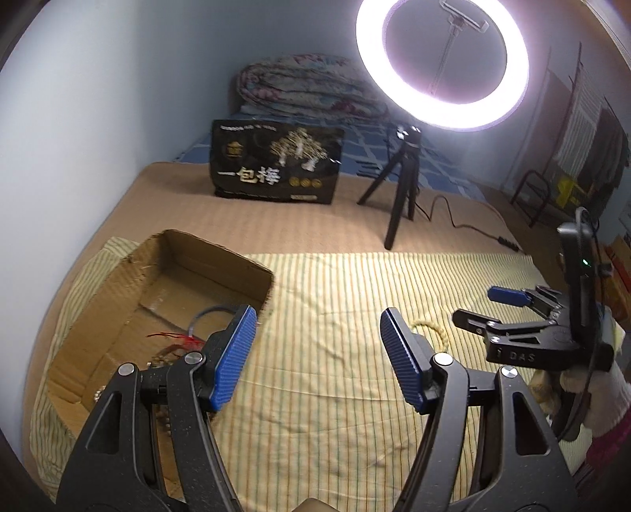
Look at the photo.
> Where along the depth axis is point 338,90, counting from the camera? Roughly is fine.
89 cm
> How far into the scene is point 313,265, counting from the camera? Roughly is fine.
34 cm
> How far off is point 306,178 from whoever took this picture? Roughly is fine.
41 cm
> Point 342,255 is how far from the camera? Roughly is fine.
36 cm
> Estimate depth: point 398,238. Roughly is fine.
42 cm
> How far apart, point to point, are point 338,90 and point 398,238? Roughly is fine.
82 cm
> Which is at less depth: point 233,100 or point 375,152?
point 375,152
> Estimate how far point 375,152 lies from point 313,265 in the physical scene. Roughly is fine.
60 cm
